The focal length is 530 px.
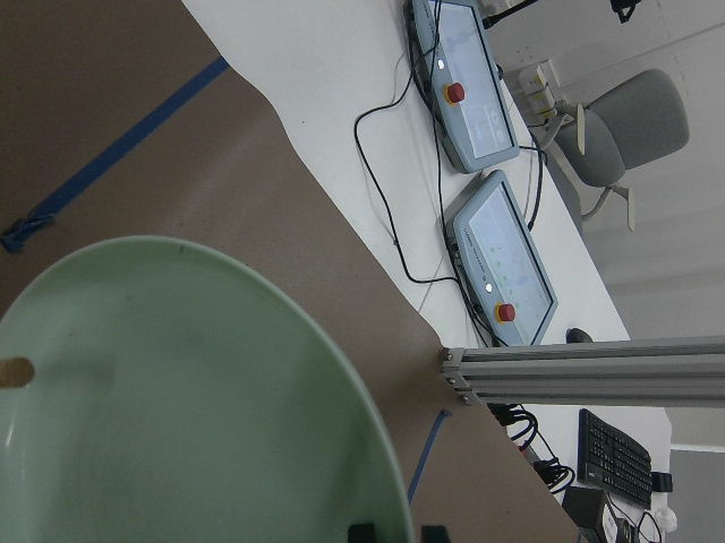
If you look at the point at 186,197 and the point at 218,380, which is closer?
the point at 218,380

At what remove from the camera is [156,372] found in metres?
0.203

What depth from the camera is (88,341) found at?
0.203m

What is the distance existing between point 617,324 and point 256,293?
4.472ft

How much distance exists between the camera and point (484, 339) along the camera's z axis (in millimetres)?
844

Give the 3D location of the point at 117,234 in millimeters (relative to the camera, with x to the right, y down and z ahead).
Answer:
(-157, -26, 337)

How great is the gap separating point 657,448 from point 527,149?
96.9cm

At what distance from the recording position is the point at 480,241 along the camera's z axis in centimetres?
83.2

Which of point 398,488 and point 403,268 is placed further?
point 403,268

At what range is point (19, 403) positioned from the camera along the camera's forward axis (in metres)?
0.202

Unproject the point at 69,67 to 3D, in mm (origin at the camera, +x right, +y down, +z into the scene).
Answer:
(-185, -131, 332)

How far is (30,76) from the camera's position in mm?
314

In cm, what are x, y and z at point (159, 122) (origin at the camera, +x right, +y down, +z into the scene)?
(-14.4, -10.7, 37.1)

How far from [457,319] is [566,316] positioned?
419 millimetres

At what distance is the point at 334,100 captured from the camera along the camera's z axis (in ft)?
2.212

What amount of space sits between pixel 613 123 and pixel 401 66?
1.384 metres

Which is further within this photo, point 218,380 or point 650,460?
point 650,460

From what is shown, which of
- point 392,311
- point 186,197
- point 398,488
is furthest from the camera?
point 392,311

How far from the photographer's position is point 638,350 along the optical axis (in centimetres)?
44.3

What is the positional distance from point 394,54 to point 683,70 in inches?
60.94

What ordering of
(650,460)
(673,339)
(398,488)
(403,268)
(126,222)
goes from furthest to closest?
(650,460) → (403,268) → (673,339) → (126,222) → (398,488)

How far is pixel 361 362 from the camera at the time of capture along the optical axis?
1.591 feet

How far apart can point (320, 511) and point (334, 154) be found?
531 millimetres
